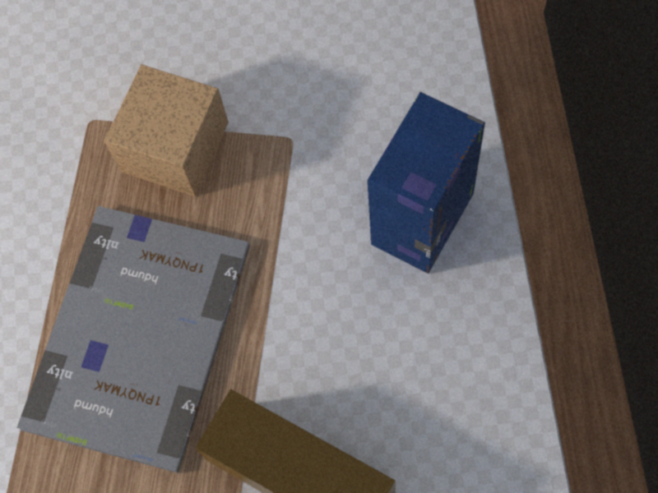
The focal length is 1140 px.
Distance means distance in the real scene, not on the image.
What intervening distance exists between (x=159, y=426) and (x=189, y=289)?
135 mm

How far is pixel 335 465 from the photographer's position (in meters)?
0.983

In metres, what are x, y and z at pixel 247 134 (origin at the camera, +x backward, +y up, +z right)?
(-1.173, 0.115, -0.084)

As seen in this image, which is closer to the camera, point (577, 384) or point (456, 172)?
point (456, 172)

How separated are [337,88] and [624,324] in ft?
3.070

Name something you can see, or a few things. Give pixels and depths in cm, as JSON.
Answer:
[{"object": "block", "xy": [282, 453], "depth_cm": 98.9}]

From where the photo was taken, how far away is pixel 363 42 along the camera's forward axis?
3.947 feet

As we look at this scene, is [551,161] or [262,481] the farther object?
[551,161]

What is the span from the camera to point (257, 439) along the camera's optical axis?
0.994 m

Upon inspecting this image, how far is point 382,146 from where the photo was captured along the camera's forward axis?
3.806 feet

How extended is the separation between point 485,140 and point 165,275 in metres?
0.348

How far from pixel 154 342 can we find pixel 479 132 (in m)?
0.366

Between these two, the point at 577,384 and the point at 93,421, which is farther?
the point at 577,384

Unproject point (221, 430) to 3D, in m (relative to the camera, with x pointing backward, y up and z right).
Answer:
(-0.998, -0.161, -0.094)

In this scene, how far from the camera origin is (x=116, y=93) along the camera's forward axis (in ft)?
3.931

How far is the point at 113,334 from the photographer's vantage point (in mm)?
1094

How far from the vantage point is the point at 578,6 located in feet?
6.405

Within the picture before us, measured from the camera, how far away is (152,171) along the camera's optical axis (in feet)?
3.696
